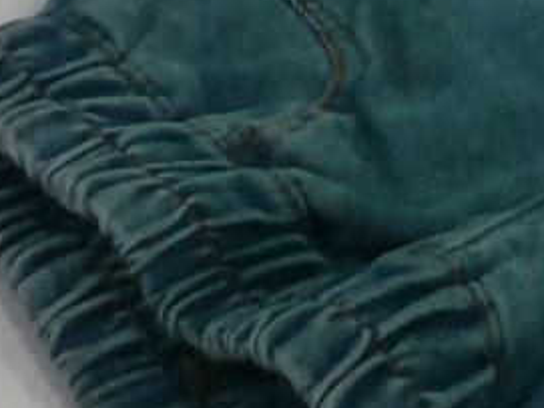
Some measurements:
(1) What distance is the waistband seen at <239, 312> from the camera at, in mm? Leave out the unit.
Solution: 217
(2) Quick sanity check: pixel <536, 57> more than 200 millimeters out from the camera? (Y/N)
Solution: Y
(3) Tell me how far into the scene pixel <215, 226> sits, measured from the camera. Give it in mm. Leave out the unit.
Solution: 226
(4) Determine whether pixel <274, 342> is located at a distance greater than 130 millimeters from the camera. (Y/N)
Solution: Y
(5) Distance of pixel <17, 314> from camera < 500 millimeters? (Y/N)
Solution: Y
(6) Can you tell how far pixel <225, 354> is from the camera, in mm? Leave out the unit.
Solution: 214
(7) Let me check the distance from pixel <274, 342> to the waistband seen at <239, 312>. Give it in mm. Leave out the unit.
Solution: 12
